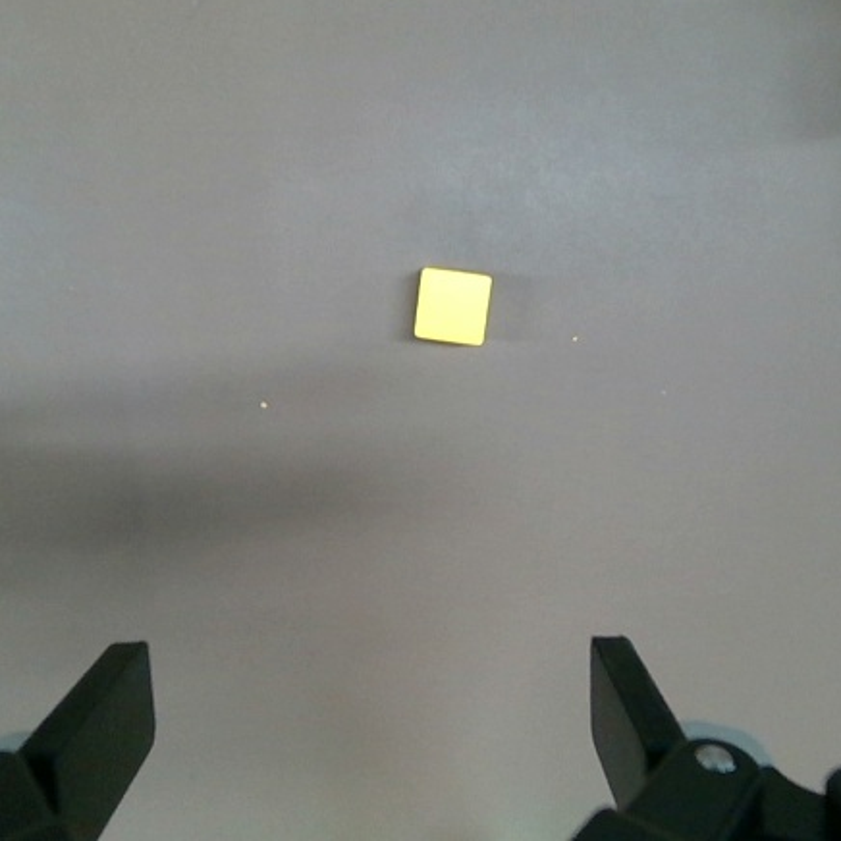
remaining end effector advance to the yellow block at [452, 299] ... 387 millimetres
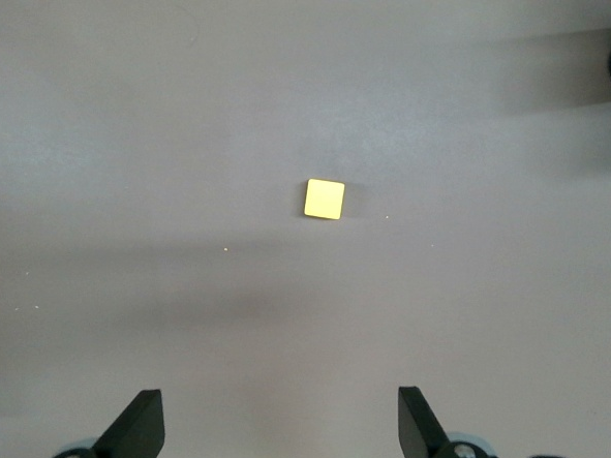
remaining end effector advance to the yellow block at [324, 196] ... 405 millimetres
